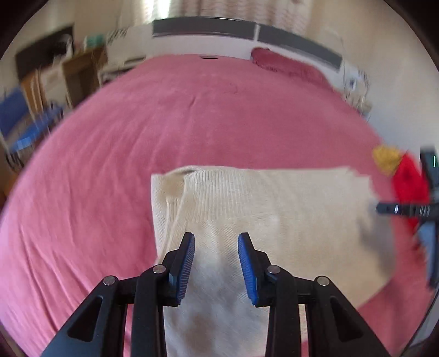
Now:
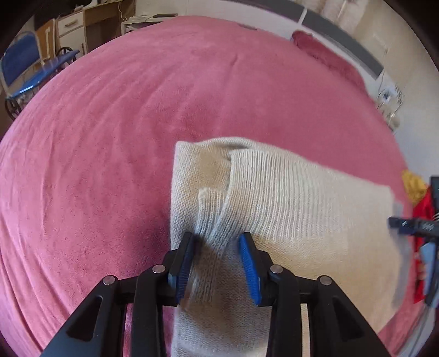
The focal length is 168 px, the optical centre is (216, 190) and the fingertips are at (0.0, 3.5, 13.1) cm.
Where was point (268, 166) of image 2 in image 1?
[207, 179]
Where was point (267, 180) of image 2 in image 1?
[207, 188]
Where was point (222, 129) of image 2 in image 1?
[181, 163]
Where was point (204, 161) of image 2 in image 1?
[168, 185]
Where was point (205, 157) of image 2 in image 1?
[169, 182]
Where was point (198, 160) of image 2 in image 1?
[165, 185]
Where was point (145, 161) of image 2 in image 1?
[135, 192]
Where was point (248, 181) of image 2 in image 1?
[195, 191]
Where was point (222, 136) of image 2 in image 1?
[180, 167]
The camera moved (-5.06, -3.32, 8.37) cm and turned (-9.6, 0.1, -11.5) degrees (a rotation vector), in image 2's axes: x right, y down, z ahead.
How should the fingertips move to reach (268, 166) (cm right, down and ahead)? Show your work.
Same point in image 1: (207, 179)
Lens distortion: small
Without the rotation = (207, 179) rotated by (9.6, -0.1, 11.5) degrees = (212, 149)
Shift in x = 212 - 268 = -56 px
Pixels from centre = 212 - 216 = -4 px
Depth = (focal length × move right - pixels from centre × move ahead) / shift = (168 × (-5.06) - (-4) × 8.37) / (-56) = (-850.08 - (-33.48)) / (-56) = -816.6 / (-56) = 14.6 cm
Right of the camera ≈ 4.7 cm
Down from the camera ≈ -2.2 cm
From the fingertips = (right, down, depth) - fingertips = (4.7, -2.2, 14.6) - (0.0, 3.5, 13.1) = (4.7, -5.7, 1.5) cm
Is that point where the fingertips would close? no
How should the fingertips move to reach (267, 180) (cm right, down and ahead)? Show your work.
Same point in image 1: (207, 188)
Lens distortion: small
Without the rotation = (207, 188) rotated by (9.6, -0.1, 11.5) degrees = (210, 158)
Shift in x = 210 - 267 = -57 px
Pixels from centre = 210 - 216 = -6 px
Depth = (focal length × move right - pixels from centre × move ahead) / shift = (168 × (-5.06) - (-6) × 8.37) / (-57) = (-850.08 - (-50.22)) / (-57) = -799.86 / (-57) = 14.0 cm
Right of the camera ≈ 4.4 cm
Down from the camera ≈ -0.8 cm
From the fingertips = (right, down, depth) - fingertips = (4.4, -0.8, 14.0) - (0.0, 3.5, 13.1) = (4.4, -4.3, 0.9) cm
Is that point where the fingertips would close? no
